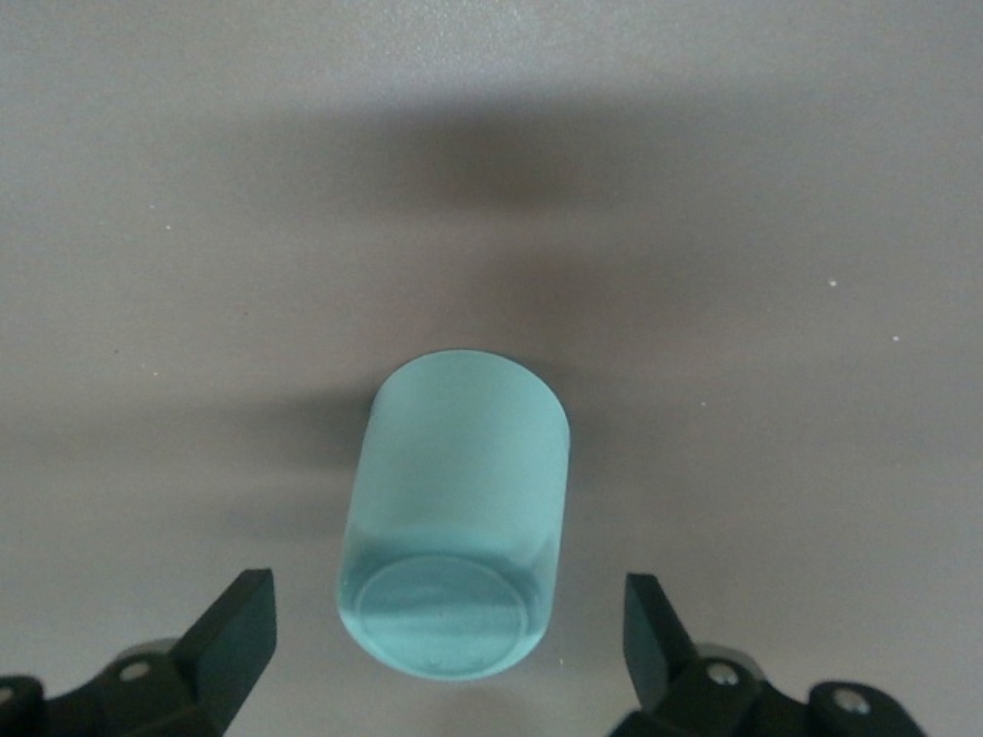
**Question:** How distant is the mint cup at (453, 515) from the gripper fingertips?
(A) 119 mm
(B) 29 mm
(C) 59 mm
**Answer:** (B) 29 mm

